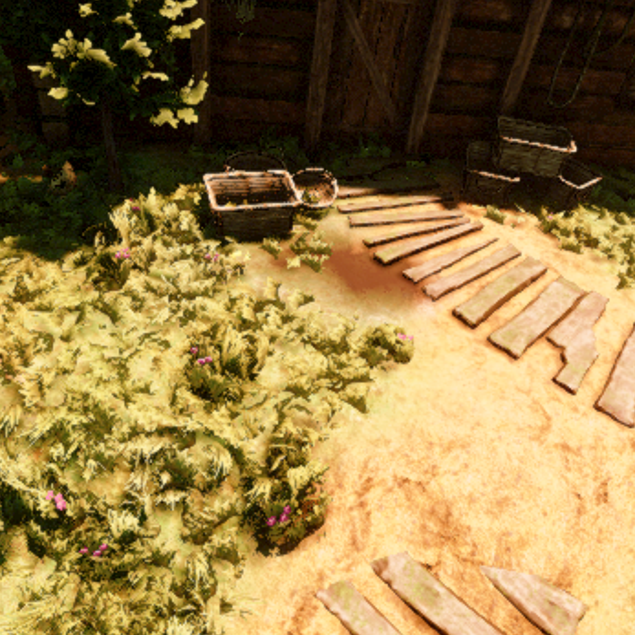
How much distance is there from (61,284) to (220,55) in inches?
135

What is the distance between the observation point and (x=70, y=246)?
231 inches

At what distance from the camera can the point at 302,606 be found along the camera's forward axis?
416 centimetres

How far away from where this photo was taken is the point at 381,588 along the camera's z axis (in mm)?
4265

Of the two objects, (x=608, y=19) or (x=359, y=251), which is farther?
(x=608, y=19)

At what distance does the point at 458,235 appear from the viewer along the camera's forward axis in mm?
6714

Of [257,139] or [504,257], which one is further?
[257,139]

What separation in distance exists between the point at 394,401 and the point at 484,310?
1.52 metres

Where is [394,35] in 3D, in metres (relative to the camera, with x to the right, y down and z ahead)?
(0.95, -3.50, 6.98)

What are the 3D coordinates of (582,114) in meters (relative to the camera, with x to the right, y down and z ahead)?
(3.66, -2.82, 7.81)

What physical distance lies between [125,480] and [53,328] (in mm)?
1540

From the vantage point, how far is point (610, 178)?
8.20 metres

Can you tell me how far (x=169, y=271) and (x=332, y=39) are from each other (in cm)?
350

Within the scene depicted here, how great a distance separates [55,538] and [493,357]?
382cm

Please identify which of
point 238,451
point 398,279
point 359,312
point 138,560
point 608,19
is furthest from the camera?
point 608,19

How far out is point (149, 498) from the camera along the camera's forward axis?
418 centimetres

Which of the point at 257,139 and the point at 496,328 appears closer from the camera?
the point at 496,328

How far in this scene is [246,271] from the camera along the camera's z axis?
592 centimetres

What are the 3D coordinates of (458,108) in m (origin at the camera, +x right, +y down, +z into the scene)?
(1.89, -2.81, 7.63)

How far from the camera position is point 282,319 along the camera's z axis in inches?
214

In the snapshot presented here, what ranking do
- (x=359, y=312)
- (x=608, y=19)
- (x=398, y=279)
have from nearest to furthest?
(x=359, y=312), (x=398, y=279), (x=608, y=19)

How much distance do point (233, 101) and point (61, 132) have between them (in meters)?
2.13

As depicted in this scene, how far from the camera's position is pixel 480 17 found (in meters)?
6.80
